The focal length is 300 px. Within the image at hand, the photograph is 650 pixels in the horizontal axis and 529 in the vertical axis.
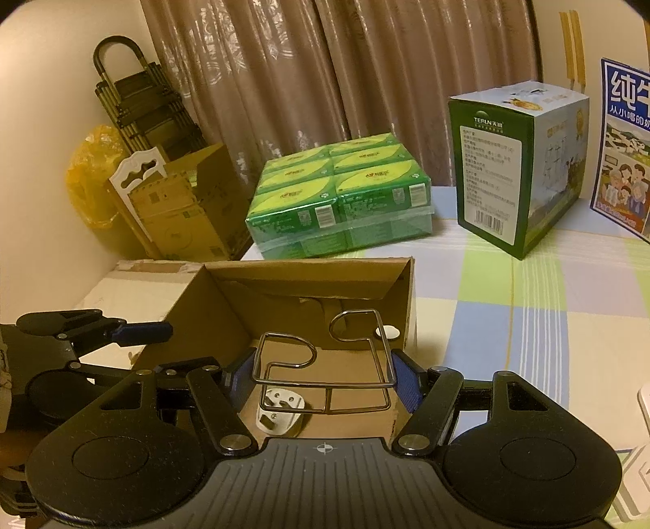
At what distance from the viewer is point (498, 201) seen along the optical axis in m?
0.340

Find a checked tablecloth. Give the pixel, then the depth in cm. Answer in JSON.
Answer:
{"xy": [528, 309], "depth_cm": 30.0}

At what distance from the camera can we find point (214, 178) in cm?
100.6

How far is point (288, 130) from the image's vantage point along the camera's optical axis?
4.660 ft

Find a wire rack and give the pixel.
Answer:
(325, 366)

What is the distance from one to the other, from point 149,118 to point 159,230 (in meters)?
0.773

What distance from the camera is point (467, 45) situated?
2.655 feet

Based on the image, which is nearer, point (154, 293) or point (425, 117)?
point (154, 293)

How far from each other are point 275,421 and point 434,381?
0.716 ft

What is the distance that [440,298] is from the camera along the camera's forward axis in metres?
0.352

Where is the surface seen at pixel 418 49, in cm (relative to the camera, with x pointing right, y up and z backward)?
(37.9, 93.8, -92.2)

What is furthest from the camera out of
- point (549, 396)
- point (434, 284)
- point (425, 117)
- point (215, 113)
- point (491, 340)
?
point (215, 113)

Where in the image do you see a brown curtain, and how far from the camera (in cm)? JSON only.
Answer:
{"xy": [325, 73], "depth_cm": 111.4}

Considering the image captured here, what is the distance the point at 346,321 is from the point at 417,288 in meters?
0.130

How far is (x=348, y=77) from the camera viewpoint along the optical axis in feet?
3.419

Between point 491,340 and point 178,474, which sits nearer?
point 178,474

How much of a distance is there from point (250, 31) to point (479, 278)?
1.486 metres

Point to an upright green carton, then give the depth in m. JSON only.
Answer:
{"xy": [500, 171], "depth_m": 0.310}

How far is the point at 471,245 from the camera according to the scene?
1.314ft

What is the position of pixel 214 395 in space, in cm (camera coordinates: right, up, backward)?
(-3.1, -3.2, -7.6)

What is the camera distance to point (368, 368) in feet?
1.011
